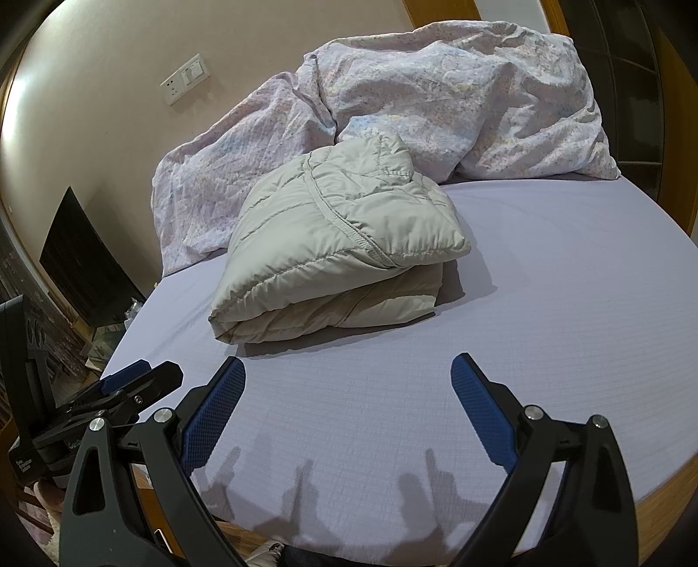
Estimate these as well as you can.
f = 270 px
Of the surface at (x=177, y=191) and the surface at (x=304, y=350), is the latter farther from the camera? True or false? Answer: false
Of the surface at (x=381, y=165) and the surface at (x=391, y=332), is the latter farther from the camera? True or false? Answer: false
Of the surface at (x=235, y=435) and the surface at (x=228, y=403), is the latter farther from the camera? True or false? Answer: false
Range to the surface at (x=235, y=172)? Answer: 0.504 m
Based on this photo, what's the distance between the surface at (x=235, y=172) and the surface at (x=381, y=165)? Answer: 0.359 m
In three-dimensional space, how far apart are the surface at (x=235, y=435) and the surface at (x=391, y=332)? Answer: 0.194 m
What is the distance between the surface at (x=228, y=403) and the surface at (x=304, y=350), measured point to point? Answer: 0.192 m
